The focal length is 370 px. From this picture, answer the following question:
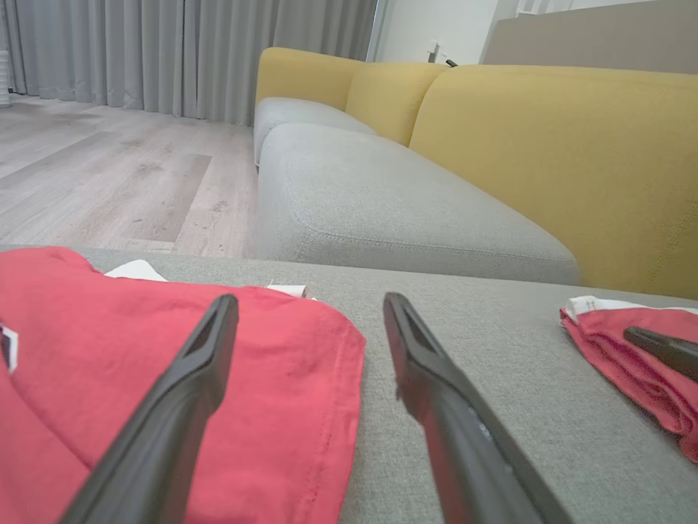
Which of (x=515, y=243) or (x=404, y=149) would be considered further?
(x=404, y=149)

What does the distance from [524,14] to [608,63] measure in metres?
0.59

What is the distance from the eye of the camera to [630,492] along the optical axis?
0.633 ft

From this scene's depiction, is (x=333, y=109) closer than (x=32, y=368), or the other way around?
(x=32, y=368)

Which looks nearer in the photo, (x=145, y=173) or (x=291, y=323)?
(x=291, y=323)

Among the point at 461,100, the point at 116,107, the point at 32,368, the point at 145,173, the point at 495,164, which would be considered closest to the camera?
the point at 32,368

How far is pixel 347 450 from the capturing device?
0.520ft

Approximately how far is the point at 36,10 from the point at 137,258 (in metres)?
3.65

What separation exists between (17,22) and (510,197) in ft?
12.15

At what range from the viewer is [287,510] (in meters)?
0.13

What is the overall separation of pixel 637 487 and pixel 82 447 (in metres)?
0.27

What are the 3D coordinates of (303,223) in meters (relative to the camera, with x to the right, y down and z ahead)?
(-0.073, -0.061, 0.584)

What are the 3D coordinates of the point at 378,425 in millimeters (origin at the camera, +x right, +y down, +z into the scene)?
(16, 87, 195)

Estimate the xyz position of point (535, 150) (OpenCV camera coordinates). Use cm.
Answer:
(44.1, -26.4, 92.7)

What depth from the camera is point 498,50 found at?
1615 millimetres

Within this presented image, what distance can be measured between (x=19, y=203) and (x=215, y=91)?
2358mm

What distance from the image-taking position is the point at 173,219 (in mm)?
1240

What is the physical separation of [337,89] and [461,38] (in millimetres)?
946

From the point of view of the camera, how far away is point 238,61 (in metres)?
3.04

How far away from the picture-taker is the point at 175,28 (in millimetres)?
2813

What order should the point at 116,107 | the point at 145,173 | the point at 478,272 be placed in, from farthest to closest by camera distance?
the point at 116,107
the point at 145,173
the point at 478,272

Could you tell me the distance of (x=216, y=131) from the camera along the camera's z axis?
9.008 feet

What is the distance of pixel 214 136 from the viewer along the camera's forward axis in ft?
8.51
